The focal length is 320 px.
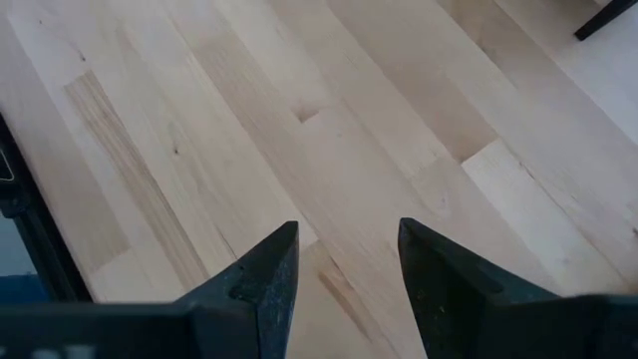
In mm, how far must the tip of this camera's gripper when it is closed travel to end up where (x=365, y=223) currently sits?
176

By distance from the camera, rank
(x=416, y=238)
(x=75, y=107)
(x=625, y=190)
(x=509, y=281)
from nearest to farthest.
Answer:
(x=509, y=281) < (x=416, y=238) < (x=625, y=190) < (x=75, y=107)

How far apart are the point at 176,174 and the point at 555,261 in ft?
1.117

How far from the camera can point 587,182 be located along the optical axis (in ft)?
0.929

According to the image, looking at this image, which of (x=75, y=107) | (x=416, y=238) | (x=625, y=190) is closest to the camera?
(x=416, y=238)

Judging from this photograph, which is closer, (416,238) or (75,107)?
(416,238)

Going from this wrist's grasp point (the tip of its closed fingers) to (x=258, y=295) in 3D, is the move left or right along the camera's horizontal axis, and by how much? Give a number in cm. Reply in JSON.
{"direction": "left", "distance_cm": 2.1}

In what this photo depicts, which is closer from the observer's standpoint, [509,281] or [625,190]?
[509,281]

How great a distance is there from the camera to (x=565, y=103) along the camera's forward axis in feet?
0.986

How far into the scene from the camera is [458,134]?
297 mm

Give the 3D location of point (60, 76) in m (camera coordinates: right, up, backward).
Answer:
(-0.263, 0.106, -0.325)

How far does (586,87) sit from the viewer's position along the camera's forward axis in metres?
0.303

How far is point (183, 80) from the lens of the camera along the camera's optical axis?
1.046ft

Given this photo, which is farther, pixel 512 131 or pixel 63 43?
pixel 63 43

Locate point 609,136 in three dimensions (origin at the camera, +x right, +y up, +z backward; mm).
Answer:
(266, 41, -292)

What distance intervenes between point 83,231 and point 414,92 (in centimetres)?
33.2

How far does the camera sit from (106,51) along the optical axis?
1.080 ft

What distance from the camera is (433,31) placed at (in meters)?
0.322

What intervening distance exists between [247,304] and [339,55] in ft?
0.995

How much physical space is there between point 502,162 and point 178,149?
299 mm

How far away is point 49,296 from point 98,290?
0.130 ft

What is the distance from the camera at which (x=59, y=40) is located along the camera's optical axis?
1.096 feet

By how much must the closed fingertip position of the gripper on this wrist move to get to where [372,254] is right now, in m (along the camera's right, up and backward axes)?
(0.035, -0.045, -0.167)

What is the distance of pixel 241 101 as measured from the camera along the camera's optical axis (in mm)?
312

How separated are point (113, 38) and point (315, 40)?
211 millimetres

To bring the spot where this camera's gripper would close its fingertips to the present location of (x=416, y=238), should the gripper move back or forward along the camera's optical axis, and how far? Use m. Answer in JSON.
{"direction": "back", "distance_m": 0.020}

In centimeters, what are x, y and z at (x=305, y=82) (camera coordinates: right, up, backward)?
(-1.3, 9.6, -31.4)
